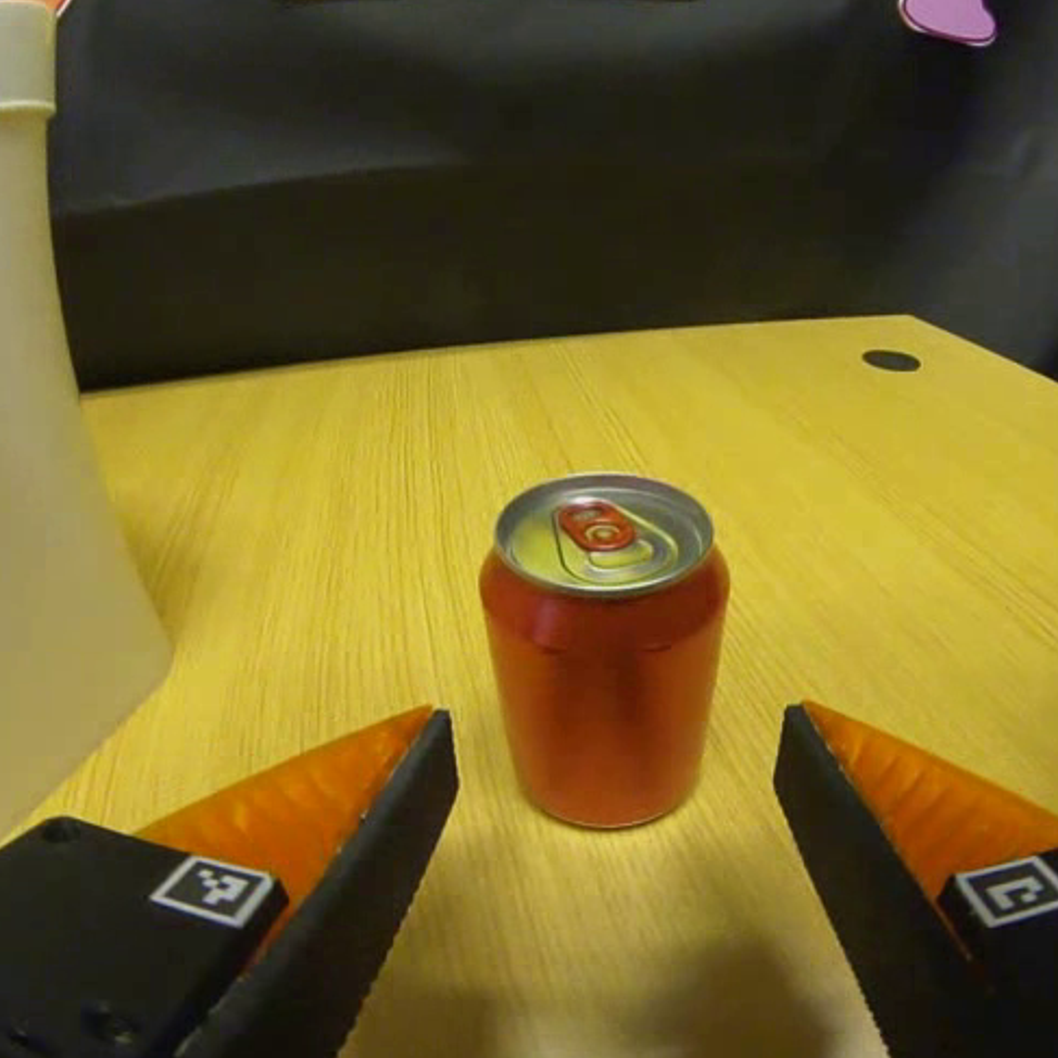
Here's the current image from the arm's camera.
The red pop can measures 5 cm across.
